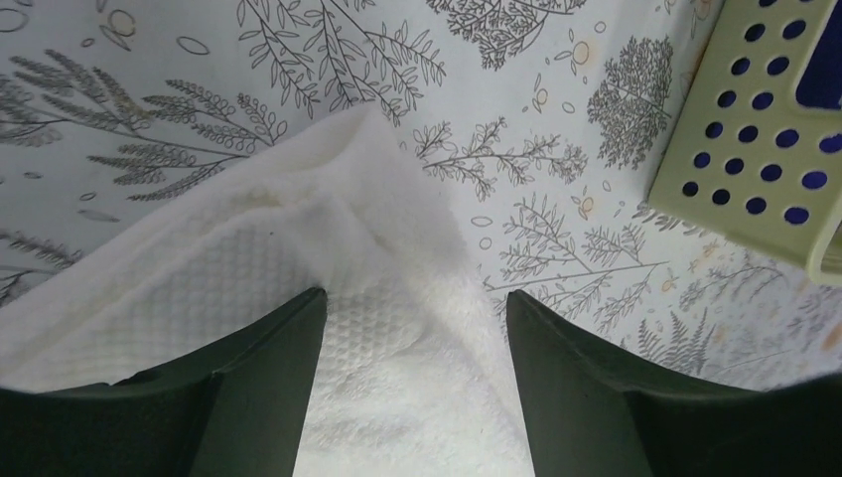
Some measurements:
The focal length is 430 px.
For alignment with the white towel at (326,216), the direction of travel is left.
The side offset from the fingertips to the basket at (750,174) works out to 152 millimeters right.
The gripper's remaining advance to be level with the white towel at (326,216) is 11 millimeters.
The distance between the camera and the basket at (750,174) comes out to 194 millimeters.
